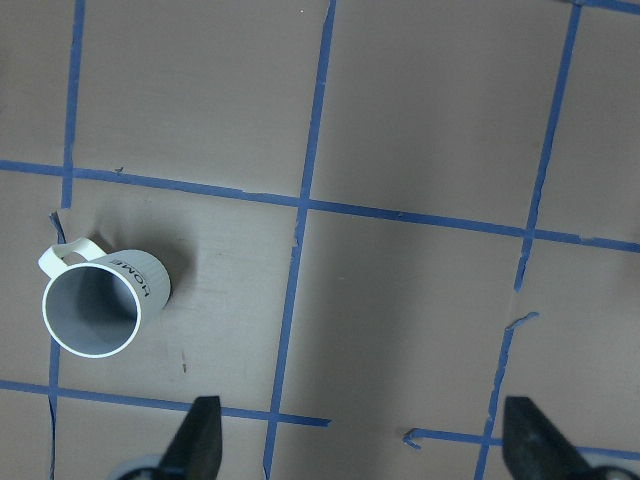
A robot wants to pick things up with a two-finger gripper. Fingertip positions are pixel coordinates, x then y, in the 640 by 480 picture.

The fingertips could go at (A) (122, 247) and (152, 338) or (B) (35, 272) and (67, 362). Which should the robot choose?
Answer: A

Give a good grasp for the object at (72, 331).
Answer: [[118, 250], [141, 343]]

